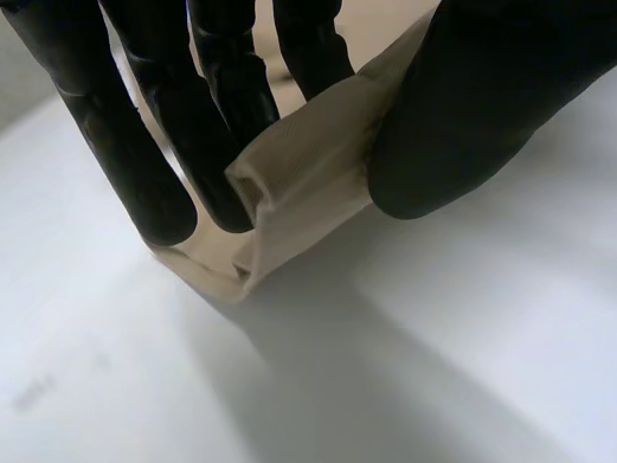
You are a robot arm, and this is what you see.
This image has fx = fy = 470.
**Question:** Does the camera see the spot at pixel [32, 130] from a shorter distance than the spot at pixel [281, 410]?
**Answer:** No.

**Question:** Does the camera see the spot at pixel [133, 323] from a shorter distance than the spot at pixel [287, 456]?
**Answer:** No.

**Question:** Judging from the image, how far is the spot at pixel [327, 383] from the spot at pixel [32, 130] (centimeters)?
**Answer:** ~61.5 centimeters.

